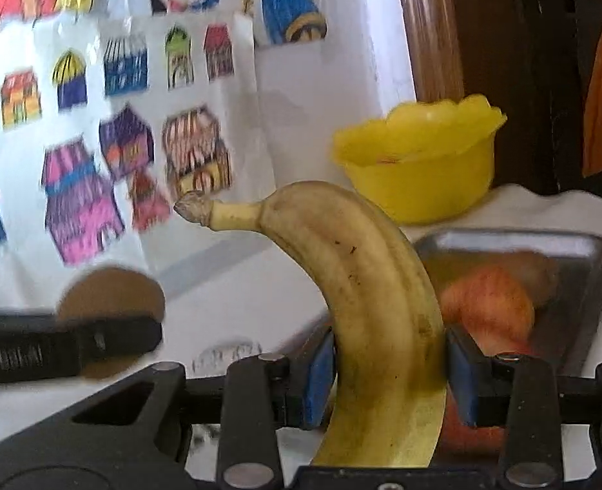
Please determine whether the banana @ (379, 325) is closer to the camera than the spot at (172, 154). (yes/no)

Yes

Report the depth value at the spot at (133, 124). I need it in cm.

45.6 centimetres

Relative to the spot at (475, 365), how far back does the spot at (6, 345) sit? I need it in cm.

2.8 centimetres

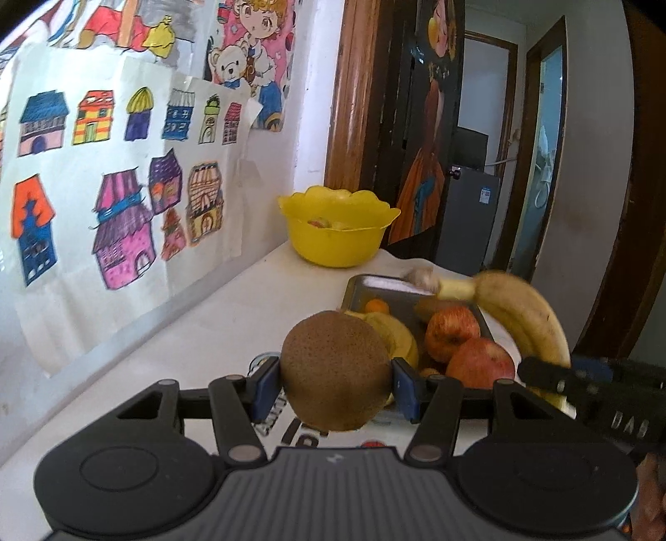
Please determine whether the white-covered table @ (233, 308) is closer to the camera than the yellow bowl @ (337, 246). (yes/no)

Yes

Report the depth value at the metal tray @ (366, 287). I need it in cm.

48.8 centimetres

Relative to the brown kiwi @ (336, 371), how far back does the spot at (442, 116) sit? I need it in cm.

96.4 centimetres

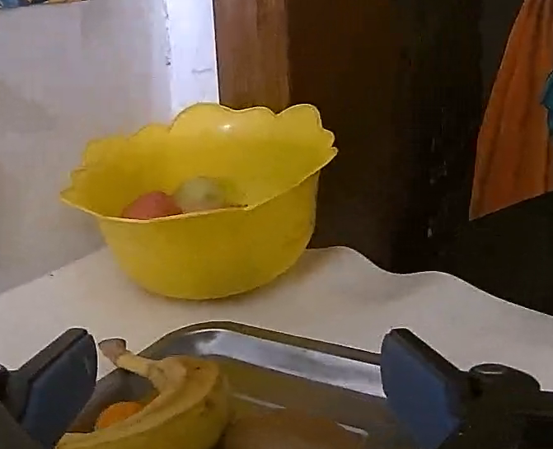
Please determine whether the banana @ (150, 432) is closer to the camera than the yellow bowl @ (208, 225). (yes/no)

Yes

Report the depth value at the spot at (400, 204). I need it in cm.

74.5 centimetres

